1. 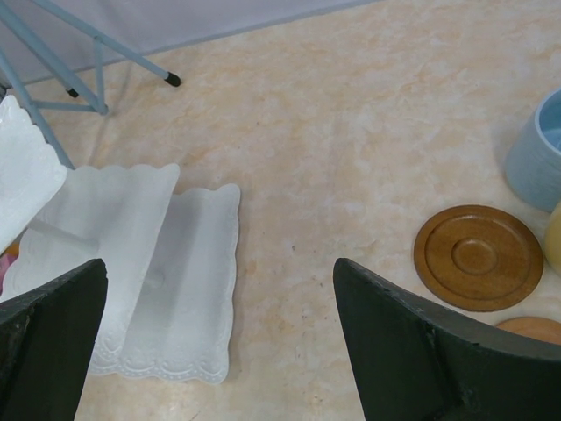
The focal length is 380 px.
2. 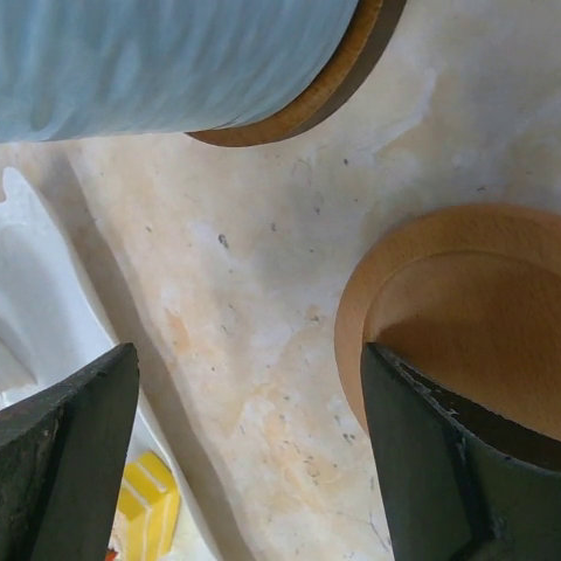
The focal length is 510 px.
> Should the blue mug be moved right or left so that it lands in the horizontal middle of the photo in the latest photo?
Right.
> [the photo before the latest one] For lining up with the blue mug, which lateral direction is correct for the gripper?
Right.
